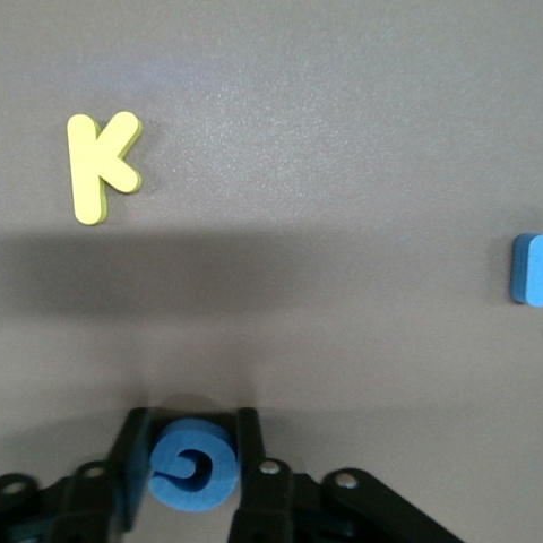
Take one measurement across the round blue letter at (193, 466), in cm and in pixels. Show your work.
Actual span ~ 3.3 cm
Edges: (192, 512), (196, 418)
Span in the image = sqrt((196 - 192)**2 + (512 - 418)**2) = 94 px
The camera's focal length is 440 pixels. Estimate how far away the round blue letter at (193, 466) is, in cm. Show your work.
Depth = focal length * actual span / span in the image = 440 * 3.3 / 94 = 15.4 cm
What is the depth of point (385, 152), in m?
0.14
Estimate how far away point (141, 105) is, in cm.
13.7
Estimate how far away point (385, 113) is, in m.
0.14
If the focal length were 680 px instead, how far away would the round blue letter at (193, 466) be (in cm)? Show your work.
Depth = focal length * actual span / span in the image = 680 * 3.3 / 94 = 23.9 cm
